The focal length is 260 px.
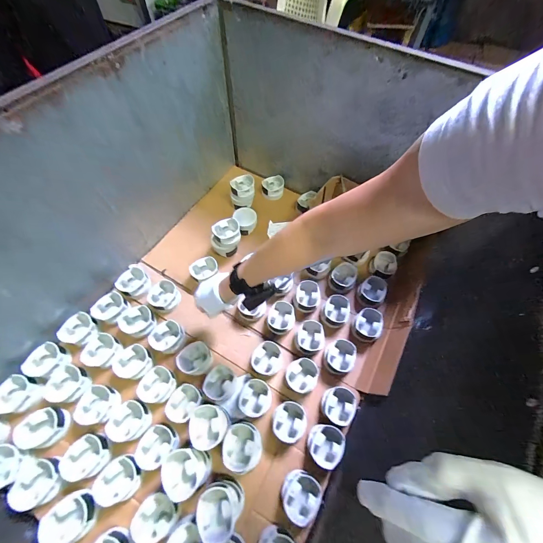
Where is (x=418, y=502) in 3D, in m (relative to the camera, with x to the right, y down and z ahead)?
(0.104, 0.163, 0.185)

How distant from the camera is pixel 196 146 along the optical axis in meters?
0.791

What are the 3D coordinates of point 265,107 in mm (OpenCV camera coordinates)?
(-18, -467, 744)

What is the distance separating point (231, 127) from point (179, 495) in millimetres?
978

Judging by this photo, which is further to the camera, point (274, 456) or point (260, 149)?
point (260, 149)

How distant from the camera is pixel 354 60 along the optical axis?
0.556 meters

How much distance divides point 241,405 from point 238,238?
429 mm

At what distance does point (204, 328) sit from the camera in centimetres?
68.5

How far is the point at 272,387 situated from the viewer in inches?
24.85

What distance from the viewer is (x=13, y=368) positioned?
597 mm

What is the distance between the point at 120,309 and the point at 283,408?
0.477 metres

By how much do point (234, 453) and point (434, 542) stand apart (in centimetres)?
43.6

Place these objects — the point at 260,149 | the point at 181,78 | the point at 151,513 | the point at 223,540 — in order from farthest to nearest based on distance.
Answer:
the point at 260,149, the point at 181,78, the point at 151,513, the point at 223,540

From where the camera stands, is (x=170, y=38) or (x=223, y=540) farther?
(x=170, y=38)

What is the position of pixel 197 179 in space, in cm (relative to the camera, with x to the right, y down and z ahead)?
(-25.1, -31.1, 88.2)

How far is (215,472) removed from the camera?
0.547 m

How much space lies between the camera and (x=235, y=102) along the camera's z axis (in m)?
0.785

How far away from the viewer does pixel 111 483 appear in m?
0.515

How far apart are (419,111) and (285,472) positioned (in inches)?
32.61

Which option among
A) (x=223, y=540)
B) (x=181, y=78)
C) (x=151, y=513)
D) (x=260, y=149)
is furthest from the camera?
(x=260, y=149)

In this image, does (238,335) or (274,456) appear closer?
(274,456)

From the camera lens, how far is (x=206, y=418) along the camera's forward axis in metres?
0.543

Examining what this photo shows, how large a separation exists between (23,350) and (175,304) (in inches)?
13.52
